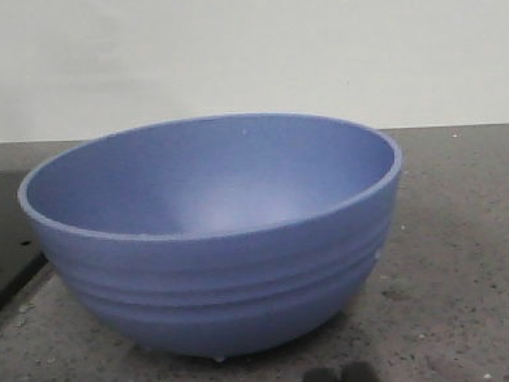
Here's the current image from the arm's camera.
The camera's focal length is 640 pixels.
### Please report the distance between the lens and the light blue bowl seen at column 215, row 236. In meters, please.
0.194 meters

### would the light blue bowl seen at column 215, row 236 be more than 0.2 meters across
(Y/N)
N

